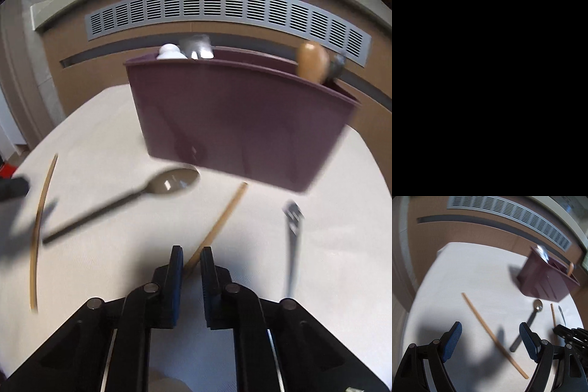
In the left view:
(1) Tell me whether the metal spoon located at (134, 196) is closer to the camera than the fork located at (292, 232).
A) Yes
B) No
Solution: B) No
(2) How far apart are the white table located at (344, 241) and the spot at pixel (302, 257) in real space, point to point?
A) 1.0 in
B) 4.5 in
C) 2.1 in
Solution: C) 2.1 in
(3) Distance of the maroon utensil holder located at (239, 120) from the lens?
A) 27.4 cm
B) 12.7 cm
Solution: B) 12.7 cm
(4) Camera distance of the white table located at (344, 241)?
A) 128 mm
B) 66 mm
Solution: A) 128 mm
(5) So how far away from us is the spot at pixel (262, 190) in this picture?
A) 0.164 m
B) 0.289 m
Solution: A) 0.164 m
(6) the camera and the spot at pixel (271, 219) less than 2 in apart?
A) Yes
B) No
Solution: B) No
